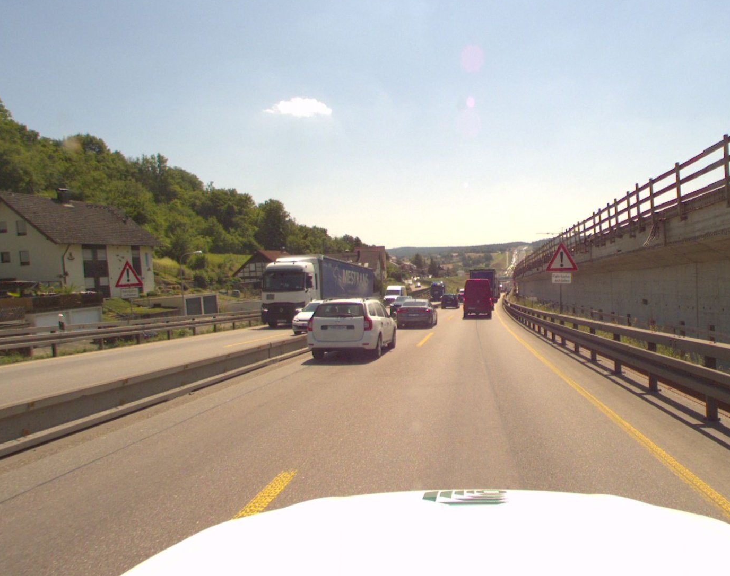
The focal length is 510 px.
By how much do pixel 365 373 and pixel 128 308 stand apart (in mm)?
50576

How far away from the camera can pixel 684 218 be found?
43.7 feet

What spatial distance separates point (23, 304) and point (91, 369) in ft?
109

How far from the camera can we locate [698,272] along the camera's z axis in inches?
582

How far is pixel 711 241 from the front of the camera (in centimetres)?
1230

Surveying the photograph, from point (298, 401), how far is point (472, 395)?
8.68 ft

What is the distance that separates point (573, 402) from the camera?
273 inches

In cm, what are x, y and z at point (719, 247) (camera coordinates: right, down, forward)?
(955, -109, 1233)

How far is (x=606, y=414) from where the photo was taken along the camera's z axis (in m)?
6.19

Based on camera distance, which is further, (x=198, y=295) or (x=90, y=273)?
(x=198, y=295)

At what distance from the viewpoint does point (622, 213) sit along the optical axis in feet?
61.8

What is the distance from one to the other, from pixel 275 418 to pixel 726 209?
448 inches

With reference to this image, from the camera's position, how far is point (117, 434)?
21.7 feet

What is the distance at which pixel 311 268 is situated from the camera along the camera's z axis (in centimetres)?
2990

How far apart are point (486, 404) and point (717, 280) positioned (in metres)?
11.0

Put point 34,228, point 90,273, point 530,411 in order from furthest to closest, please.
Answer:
point 90,273 → point 34,228 → point 530,411

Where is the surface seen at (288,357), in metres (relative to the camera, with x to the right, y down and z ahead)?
(-1.80, 1.77, 13.73)

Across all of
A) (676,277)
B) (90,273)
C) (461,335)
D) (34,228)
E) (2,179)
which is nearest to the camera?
(676,277)

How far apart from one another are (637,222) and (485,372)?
1130 centimetres

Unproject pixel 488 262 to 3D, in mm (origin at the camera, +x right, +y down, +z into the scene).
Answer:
(12644, -2469, 49897)

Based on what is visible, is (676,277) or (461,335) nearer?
(676,277)

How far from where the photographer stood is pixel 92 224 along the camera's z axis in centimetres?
6049

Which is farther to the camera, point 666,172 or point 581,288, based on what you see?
point 581,288
